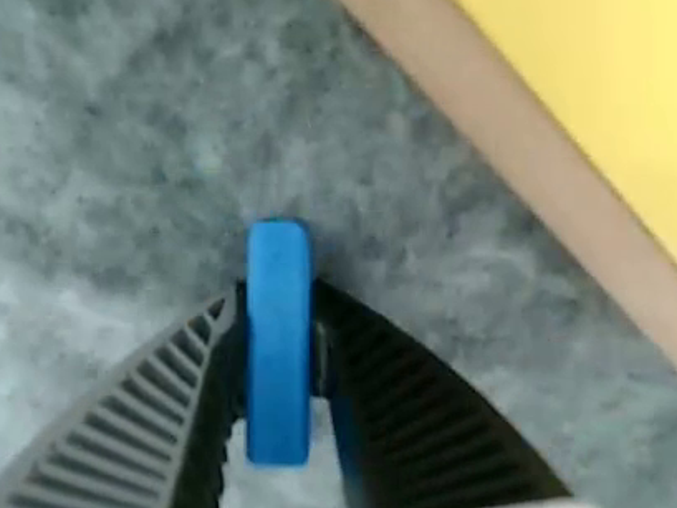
Depth check: is the point at [336, 278] in front of the point at [254, 52] from the camera's point of view?
No.
Report the depth value at the point at [308, 146]. Measure in mm.
95 mm.
How far is the point at [254, 52] away from the point at [81, 469]? Measure in mm.
51 mm.
So how far away from us is the point at [487, 258] in this picture? Measure in mm.
108 mm.
